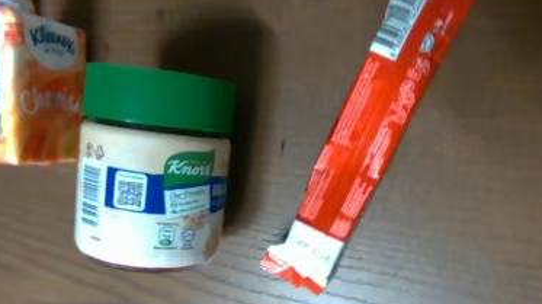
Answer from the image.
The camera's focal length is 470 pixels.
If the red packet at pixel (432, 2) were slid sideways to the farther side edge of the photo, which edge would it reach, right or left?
left
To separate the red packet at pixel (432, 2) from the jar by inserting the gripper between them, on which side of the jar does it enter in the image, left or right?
right
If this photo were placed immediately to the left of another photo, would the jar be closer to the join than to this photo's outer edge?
no
